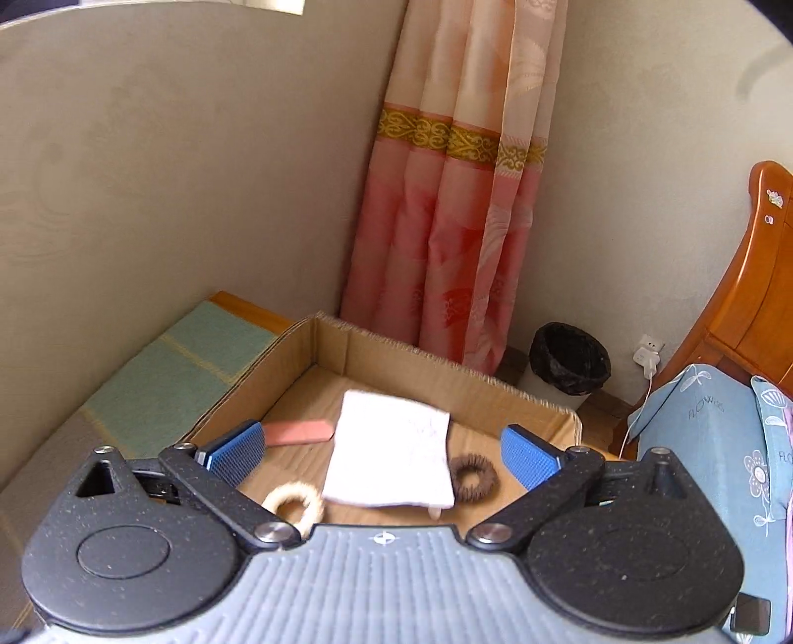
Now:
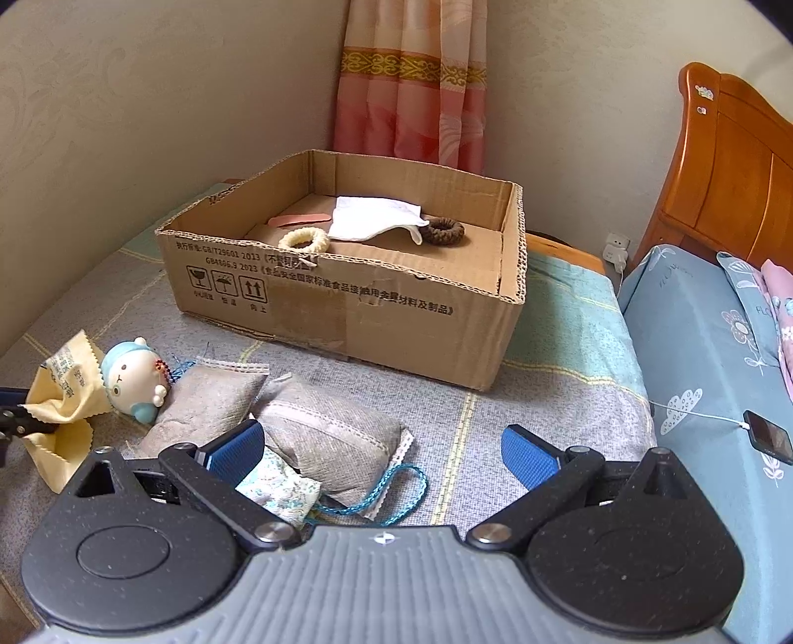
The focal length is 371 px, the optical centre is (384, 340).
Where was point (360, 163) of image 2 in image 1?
[380, 349]
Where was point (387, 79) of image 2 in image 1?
[431, 152]
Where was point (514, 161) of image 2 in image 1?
[558, 246]
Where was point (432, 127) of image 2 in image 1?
[477, 218]
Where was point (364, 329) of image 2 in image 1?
out of view
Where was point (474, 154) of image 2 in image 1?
[518, 246]
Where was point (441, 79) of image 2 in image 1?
[496, 162]
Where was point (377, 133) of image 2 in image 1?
[411, 218]
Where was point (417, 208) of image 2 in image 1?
[444, 422]
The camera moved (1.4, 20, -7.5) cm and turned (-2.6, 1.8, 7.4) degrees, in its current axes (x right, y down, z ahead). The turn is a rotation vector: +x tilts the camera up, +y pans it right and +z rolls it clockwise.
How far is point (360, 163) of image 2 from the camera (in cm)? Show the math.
Same point in image 1: (380, 349)
Lens distortion: too large to triangulate
Depth ≈ 39.3 cm
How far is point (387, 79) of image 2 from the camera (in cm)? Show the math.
Same point in image 1: (431, 152)
Lens distortion: too large to triangulate
Depth ≈ 65.4 cm
